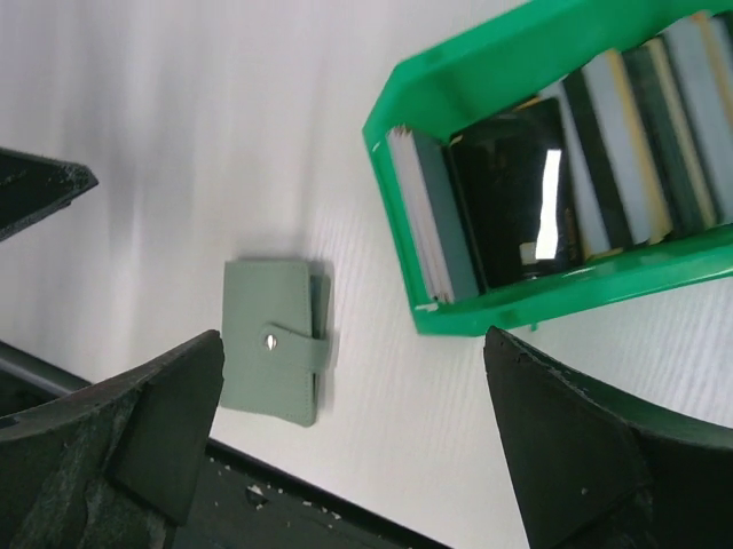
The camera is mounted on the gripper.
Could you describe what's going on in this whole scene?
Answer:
Dark gripper fingers reach in over a pale surface. A grey-green, wallet-like item with a snap strap lies on it, next to a bright green bin holding a row of flat black, white and dark items. A dark band runs along the lower left, beyond the edge of the pale surface.
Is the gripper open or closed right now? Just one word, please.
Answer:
Open
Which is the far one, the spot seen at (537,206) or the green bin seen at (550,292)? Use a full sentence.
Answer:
Measured from the camera, the farther of the spot seen at (537,206) and the green bin seen at (550,292) is the spot seen at (537,206).
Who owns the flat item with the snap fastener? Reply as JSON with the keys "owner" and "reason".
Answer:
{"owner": null, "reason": "The photo doesn't show who owns it."}
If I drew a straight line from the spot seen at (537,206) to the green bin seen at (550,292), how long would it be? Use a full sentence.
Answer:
distance from the spot seen at (537,206) to the green bin seen at (550,292) is roughly 7.6 cm
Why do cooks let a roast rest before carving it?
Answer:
Resting lets the juices settle back into the meat, so less runs out when it's cut.
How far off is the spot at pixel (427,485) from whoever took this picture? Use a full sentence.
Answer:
The spot at pixel (427,485) is at a depth of 27.6 cm.
